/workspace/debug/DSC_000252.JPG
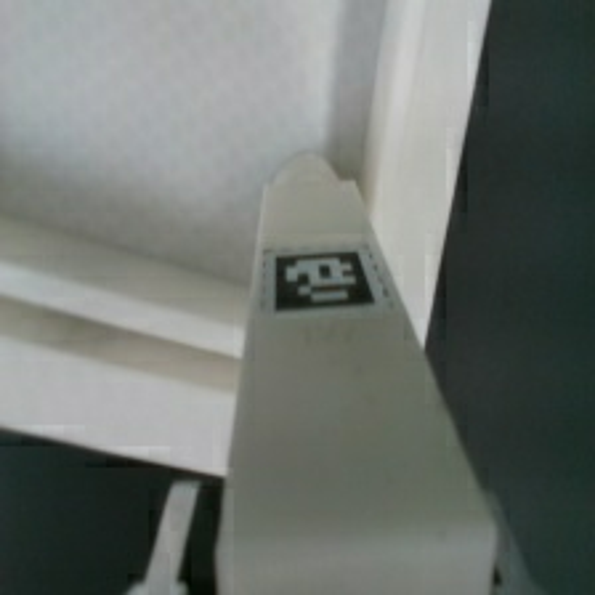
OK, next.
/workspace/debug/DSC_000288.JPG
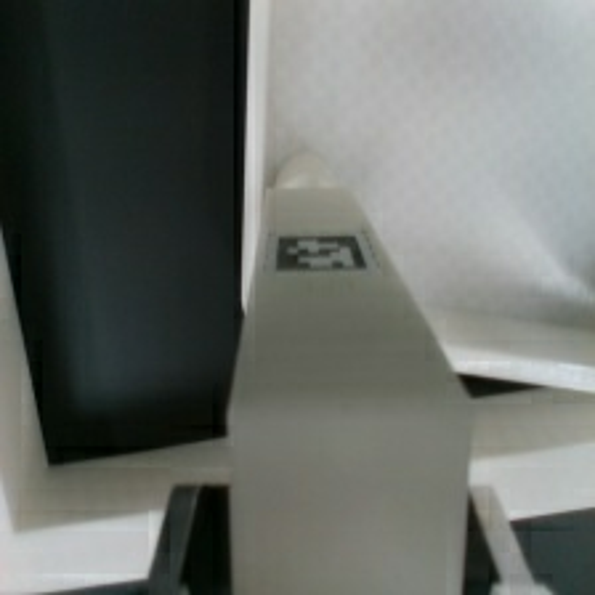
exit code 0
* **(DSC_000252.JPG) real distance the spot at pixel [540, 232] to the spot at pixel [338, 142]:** 9.2 centimetres
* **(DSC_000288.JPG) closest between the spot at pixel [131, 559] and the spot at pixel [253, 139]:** the spot at pixel [253, 139]
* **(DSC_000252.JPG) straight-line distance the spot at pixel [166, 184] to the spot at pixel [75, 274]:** 3.8 centimetres
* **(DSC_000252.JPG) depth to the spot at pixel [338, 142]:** 16.6 centimetres
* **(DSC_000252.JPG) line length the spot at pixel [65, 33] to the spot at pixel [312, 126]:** 9.2 centimetres
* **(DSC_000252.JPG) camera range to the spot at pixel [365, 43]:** 15.9 centimetres
